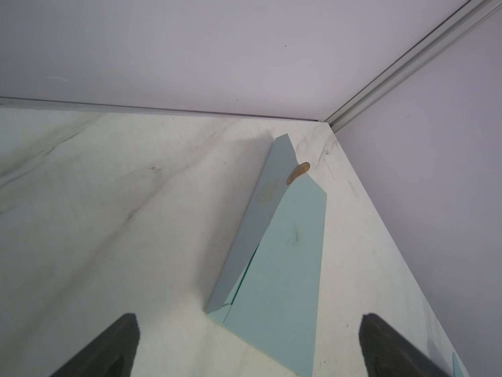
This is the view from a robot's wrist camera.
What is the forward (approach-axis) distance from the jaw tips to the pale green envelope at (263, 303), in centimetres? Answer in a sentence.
The approach-axis offset between the TCP and the pale green envelope at (263, 303) is 7.0 centimetres.
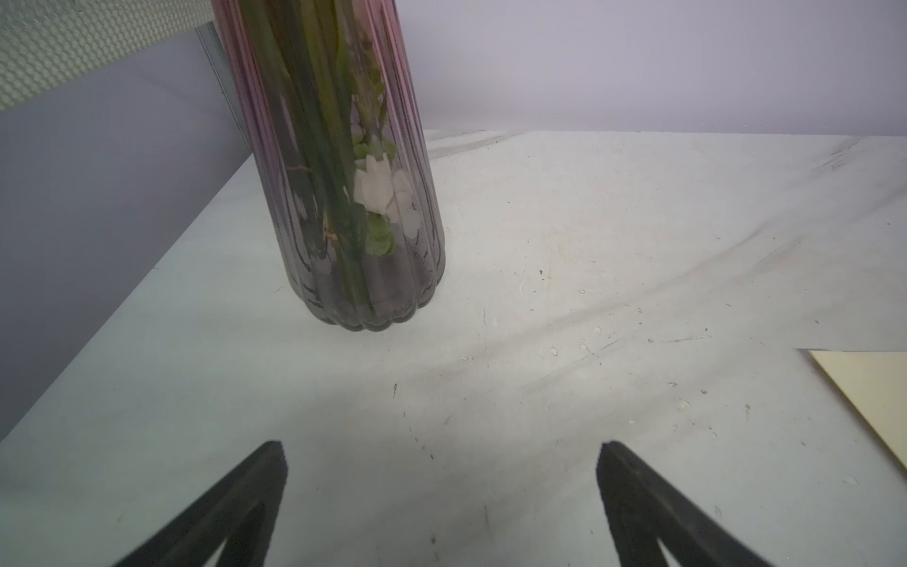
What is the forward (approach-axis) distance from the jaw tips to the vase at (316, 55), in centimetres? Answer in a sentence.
The approach-axis offset between the TCP and the vase at (316, 55) is 7.4 centimetres.
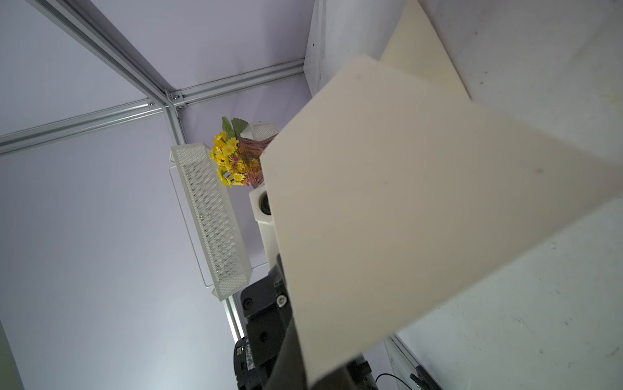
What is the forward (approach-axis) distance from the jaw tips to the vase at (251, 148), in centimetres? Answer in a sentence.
The approach-axis offset between the TCP and the vase at (251, 148) is 32.7 centimetres.
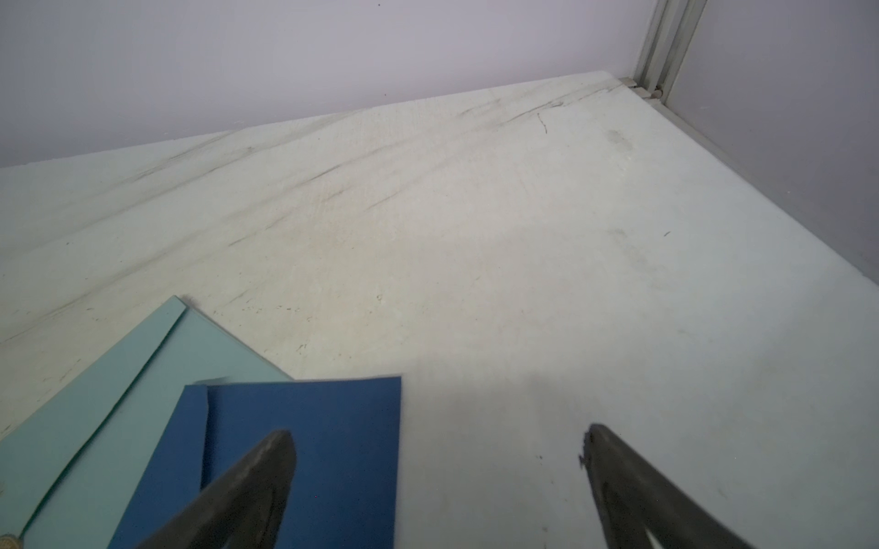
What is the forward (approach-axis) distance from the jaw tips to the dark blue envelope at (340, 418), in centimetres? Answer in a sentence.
The approach-axis offset between the TCP and the dark blue envelope at (340, 418) is 3.6 centimetres.
